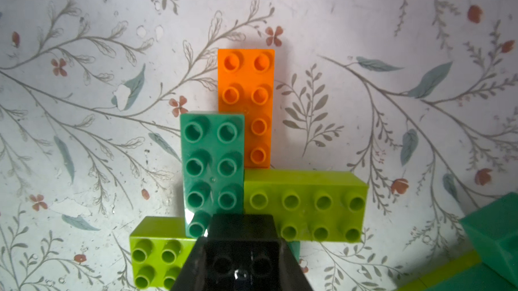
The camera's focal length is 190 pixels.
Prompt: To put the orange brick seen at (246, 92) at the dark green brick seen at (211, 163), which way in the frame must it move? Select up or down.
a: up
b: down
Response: b

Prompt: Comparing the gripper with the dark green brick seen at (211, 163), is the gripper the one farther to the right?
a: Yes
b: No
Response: a

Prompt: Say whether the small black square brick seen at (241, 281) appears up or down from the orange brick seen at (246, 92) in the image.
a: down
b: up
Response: a

